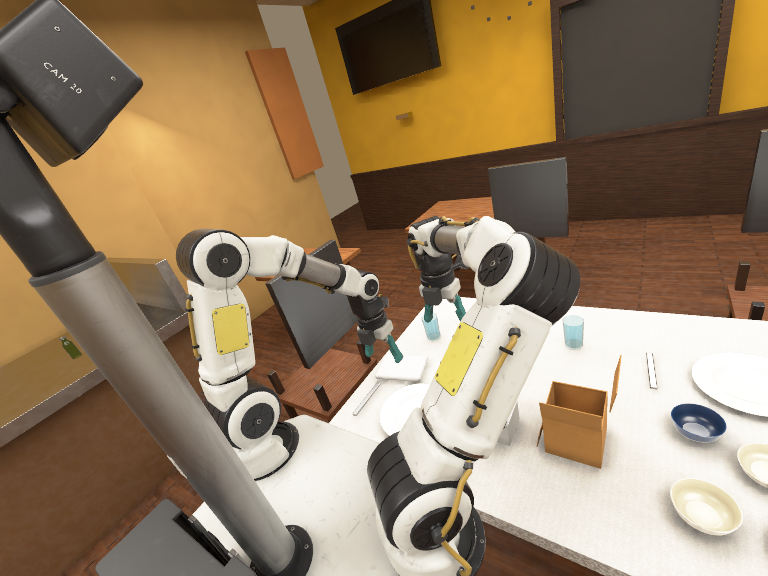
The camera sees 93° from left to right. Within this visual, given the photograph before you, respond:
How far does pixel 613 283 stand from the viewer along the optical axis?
2912mm

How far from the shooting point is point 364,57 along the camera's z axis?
4.358 meters

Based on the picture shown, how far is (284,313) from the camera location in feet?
4.937

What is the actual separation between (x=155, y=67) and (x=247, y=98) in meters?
0.897

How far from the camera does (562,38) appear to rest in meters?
3.406

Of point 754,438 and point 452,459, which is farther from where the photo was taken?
point 754,438

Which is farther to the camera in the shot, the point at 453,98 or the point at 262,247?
the point at 453,98

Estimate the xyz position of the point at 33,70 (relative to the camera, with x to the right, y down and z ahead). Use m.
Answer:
(-0.232, -0.144, 0.240)

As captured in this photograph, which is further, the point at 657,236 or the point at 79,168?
the point at 657,236

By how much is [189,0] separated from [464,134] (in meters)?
3.073

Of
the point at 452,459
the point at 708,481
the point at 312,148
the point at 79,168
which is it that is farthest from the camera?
the point at 312,148

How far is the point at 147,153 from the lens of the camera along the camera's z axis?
3116mm

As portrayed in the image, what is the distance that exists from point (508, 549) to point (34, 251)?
1842 millimetres

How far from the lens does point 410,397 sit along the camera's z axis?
1355 millimetres

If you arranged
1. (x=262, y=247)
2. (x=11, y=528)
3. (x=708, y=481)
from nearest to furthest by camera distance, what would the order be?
1. (x=262, y=247)
2. (x=708, y=481)
3. (x=11, y=528)

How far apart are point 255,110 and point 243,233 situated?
134.8 centimetres

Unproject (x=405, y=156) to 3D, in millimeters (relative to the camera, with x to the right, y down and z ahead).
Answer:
(296, -1813, 4989)

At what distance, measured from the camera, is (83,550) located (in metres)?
2.004

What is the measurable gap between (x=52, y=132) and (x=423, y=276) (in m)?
0.567

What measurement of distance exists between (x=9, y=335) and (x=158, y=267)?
1.199 meters

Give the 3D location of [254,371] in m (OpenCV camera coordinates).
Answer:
(-1.130, 0.729, 3.157)

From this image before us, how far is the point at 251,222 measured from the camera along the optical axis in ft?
13.036

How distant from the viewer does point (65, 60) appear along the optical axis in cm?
25.2
